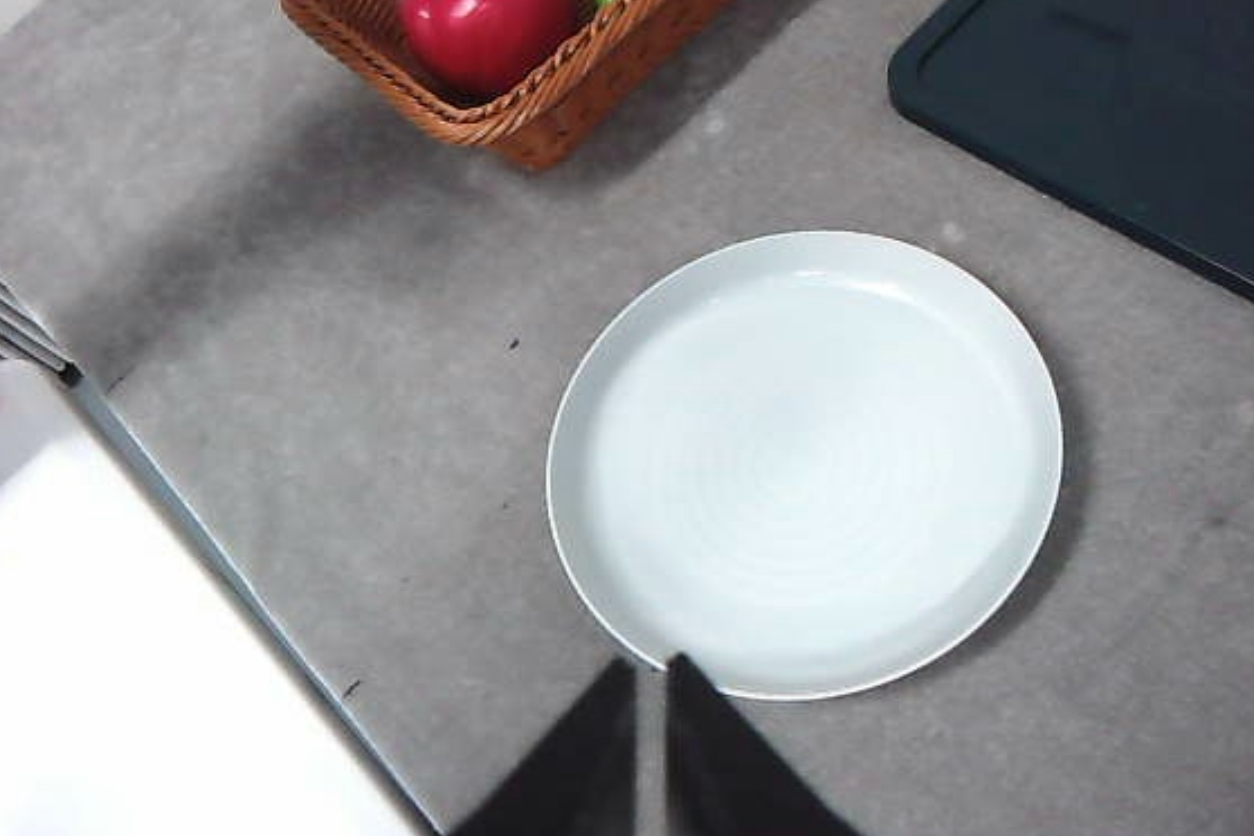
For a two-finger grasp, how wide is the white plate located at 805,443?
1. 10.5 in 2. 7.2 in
2
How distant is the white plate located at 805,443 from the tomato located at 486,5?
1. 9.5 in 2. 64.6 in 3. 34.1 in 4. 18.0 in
1
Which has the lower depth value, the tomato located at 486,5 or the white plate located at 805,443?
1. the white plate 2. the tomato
1
